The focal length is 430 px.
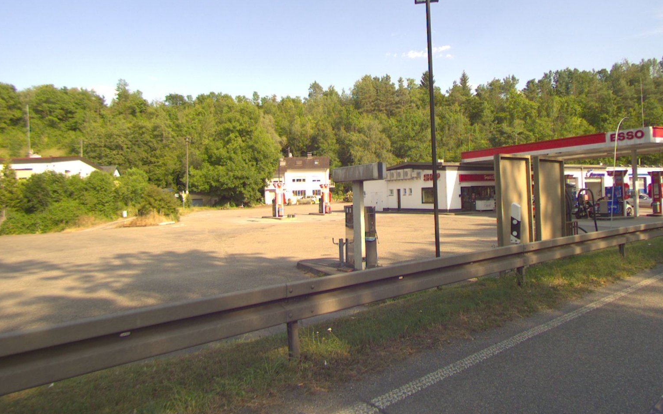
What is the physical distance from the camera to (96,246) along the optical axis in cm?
1774

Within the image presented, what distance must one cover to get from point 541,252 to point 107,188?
149ft

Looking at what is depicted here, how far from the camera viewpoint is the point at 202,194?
246ft

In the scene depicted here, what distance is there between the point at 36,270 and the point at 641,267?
14.3 metres

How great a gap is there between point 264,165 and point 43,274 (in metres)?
58.0

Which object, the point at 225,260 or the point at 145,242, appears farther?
the point at 145,242

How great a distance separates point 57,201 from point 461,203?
3820cm

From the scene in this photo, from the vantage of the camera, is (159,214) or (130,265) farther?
(159,214)

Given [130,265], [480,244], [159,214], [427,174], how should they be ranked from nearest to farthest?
[130,265] → [480,244] → [159,214] → [427,174]

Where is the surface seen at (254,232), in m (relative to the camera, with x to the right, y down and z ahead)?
(-4.07, 1.26, 23.14)

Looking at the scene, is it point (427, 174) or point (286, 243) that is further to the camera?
point (427, 174)

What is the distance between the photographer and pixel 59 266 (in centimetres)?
1259

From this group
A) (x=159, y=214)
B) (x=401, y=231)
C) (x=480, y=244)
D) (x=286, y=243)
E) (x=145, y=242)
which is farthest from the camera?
(x=159, y=214)

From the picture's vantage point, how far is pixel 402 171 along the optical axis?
139ft

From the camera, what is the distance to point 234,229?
81.0 ft

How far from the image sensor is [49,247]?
58.3ft

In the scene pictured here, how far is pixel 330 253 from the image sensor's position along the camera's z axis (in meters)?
14.1

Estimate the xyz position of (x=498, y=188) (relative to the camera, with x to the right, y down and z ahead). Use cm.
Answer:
(295, -32, 766)

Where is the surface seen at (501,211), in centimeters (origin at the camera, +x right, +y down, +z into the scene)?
(300, 7, 767)

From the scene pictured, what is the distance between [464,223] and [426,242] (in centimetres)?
1021

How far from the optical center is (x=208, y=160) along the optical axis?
7121 cm

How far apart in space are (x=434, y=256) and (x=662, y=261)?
5466 mm

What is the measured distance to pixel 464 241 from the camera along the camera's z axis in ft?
54.1
